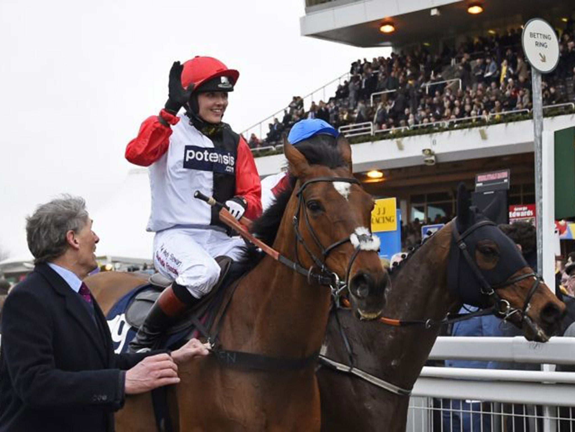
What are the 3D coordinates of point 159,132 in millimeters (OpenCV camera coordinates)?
(-637, -414, 4367)

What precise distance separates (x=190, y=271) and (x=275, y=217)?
1.60ft

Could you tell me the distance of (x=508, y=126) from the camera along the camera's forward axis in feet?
66.4

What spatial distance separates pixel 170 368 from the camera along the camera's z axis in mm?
2961

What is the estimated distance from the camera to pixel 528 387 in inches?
182

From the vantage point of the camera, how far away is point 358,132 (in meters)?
24.4

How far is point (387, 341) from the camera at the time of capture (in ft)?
15.2

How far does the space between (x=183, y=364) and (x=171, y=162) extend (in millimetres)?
1106

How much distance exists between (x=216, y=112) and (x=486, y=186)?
5322 mm

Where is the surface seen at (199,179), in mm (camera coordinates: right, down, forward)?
(-466, -193, 4641)

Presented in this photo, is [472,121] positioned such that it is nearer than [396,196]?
Yes

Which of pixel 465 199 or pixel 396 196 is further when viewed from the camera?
pixel 396 196

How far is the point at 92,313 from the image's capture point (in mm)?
3158

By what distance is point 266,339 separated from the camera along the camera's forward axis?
3936 mm

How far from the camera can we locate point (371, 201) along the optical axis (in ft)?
12.1

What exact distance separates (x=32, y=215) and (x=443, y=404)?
3.07 m

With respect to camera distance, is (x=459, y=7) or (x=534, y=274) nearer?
(x=534, y=274)

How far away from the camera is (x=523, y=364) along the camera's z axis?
5188 mm

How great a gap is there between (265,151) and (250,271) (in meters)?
21.1

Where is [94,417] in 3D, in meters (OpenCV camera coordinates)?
(-0.67, 0.70, 3.04)

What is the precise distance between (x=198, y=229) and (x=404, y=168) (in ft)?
65.1

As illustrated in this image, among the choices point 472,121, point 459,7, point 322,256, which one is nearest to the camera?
point 322,256

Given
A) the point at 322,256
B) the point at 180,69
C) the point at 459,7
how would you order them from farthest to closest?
the point at 459,7, the point at 180,69, the point at 322,256
